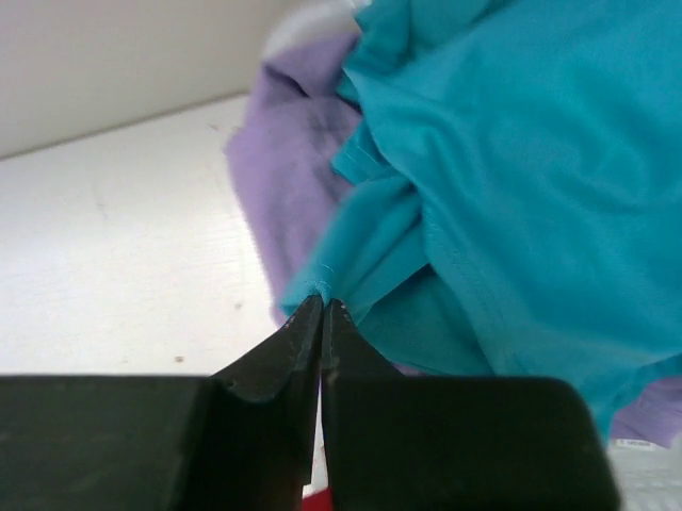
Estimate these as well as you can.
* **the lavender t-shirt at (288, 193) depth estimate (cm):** 21.1
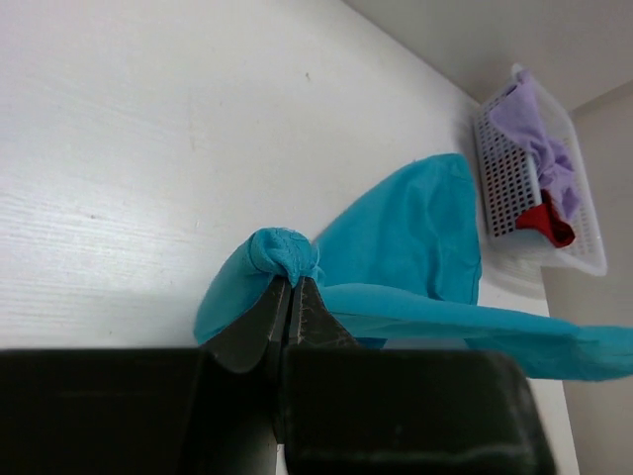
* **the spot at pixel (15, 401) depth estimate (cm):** 3.1
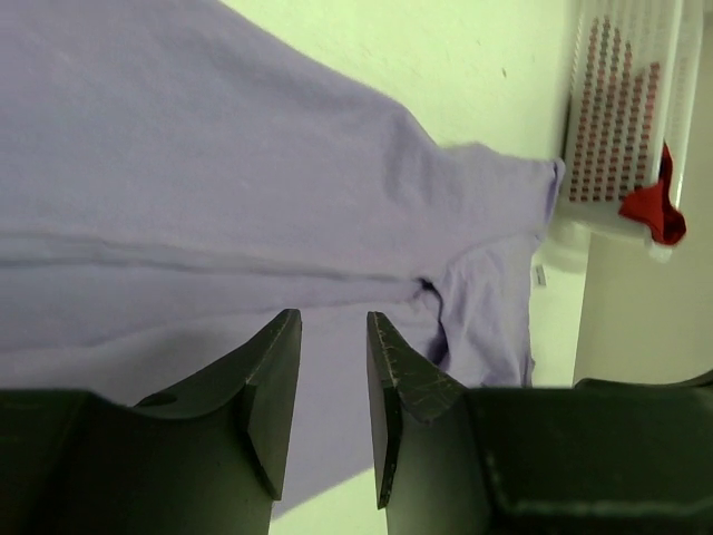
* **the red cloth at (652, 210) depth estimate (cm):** 41.2
